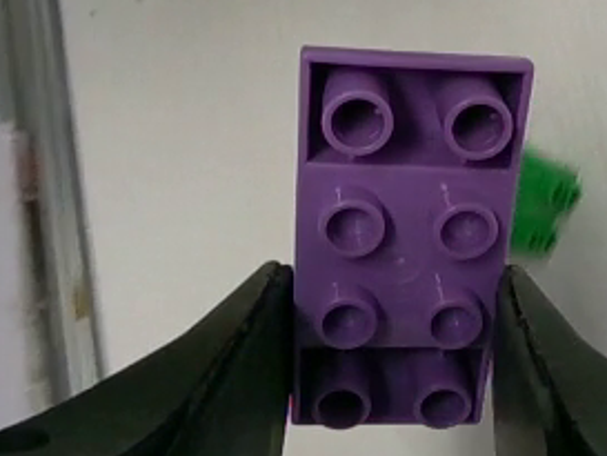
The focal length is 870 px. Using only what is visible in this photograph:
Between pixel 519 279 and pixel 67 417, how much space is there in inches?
2.87

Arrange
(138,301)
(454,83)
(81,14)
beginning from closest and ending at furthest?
(454,83), (138,301), (81,14)

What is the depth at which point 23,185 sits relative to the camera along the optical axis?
16.62 inches

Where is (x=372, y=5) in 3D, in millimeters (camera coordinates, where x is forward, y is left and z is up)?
(319, -26, 82)

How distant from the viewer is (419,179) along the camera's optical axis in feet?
0.41

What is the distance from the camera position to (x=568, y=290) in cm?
27.2

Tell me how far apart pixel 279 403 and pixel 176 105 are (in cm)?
25.8

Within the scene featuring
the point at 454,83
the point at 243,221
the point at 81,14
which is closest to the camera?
the point at 454,83

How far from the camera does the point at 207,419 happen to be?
9.1 cm

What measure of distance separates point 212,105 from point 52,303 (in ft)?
0.40

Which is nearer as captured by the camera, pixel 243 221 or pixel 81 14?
pixel 243 221

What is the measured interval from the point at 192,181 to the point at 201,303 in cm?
5.0

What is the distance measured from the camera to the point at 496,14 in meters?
0.29

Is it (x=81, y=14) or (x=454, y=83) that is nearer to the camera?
(x=454, y=83)

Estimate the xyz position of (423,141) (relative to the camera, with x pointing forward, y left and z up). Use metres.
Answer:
(0.124, -0.017, 0.012)

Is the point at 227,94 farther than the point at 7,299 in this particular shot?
No

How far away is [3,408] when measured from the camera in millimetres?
419

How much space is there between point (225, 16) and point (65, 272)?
0.447ft

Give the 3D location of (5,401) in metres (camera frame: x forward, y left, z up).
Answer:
(0.418, 0.132, -0.077)

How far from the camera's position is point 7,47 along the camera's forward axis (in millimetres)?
434

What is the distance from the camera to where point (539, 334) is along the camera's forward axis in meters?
0.11

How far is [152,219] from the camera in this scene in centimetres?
37.6
